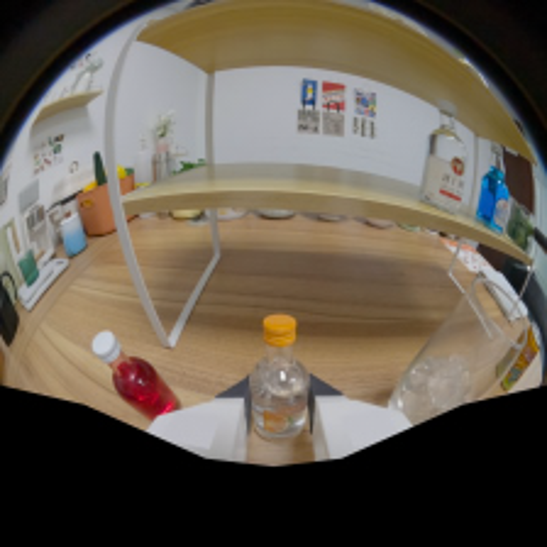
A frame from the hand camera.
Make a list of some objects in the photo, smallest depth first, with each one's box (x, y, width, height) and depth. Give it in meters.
1. red liquid bottle: [93, 332, 88, 88], 0.102 m
2. flower vase: [156, 137, 12, 17], 1.013 m

